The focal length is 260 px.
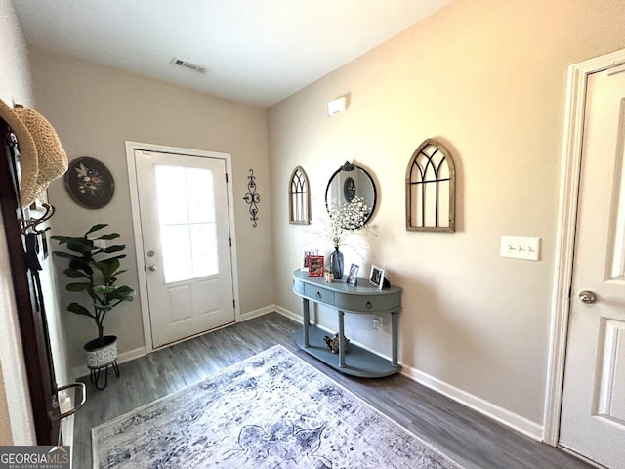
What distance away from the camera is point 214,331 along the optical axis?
3039 millimetres

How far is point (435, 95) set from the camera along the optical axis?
1842mm

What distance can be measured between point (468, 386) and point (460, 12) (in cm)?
252

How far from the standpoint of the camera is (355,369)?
2.19m

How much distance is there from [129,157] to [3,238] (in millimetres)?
1957

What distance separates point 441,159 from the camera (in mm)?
1839

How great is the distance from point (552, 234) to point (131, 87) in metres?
3.48

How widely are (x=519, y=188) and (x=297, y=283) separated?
1901 mm

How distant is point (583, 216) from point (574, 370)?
0.85 meters

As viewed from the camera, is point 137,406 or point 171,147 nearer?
point 137,406

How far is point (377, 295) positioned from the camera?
2.05 m

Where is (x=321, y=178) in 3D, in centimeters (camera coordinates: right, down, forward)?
(10, -60, 276)

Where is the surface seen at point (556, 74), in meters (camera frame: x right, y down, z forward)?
(1.30, -0.85, 1.38)

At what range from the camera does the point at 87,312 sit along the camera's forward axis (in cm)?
207

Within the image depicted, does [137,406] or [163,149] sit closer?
[137,406]

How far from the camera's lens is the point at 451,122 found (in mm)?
1782

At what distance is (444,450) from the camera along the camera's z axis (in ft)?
4.92

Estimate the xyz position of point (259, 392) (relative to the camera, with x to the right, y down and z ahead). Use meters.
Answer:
(-0.42, 1.23, 2.03)

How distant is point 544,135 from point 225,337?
126 inches

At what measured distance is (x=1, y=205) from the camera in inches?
30.6

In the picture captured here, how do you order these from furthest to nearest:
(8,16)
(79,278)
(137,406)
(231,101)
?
1. (231,101)
2. (79,278)
3. (137,406)
4. (8,16)

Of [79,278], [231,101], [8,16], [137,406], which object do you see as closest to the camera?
[8,16]

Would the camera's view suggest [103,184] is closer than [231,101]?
Yes
